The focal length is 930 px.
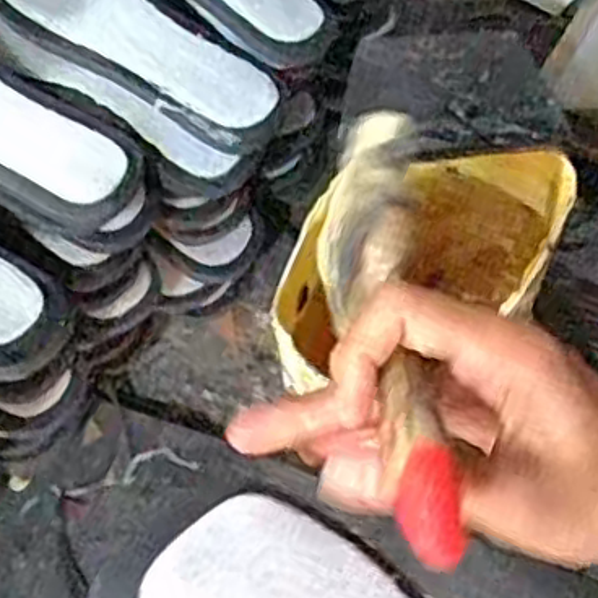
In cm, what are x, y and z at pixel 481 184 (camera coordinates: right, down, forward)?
(12.2, -7.7, 61.7)

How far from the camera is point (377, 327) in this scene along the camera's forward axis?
0.978 ft

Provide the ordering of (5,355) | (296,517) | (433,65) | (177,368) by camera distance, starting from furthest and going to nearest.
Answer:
1. (177,368)
2. (433,65)
3. (5,355)
4. (296,517)

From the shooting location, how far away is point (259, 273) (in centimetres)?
65.0

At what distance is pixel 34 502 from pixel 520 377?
0.392m

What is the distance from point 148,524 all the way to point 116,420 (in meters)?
0.070

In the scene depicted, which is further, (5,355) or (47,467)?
(47,467)

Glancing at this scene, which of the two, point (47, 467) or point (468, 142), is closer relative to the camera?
point (468, 142)

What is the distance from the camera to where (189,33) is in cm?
58.0

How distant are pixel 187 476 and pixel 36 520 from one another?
9.8 cm

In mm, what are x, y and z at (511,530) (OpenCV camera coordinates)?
(66, 72, 295)

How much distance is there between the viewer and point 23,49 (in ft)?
1.907

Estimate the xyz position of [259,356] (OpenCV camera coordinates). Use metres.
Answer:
(-0.027, 0.039, 0.635)

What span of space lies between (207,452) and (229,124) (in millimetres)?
209

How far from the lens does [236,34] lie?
58.3 cm

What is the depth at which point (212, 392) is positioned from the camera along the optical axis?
2.067ft

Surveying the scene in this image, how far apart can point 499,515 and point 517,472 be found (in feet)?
0.048

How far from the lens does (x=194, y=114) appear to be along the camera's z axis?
55.6 centimetres

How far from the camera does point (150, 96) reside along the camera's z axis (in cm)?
56.3

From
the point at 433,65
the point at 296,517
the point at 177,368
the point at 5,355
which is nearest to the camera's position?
the point at 296,517

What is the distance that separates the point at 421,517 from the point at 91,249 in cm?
34.6

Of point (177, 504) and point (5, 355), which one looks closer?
point (5, 355)

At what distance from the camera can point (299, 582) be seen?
0.318 meters
